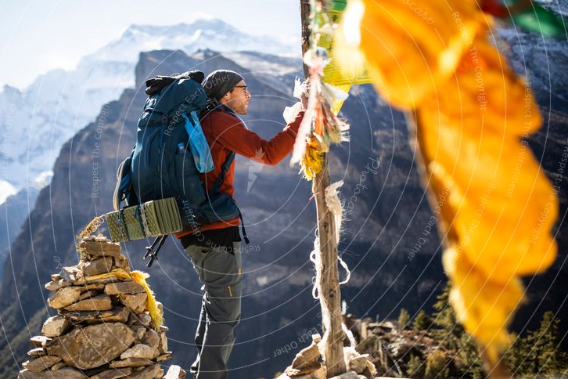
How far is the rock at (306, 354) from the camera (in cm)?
472.7
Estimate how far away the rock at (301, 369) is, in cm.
469.1
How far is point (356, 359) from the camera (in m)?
4.566
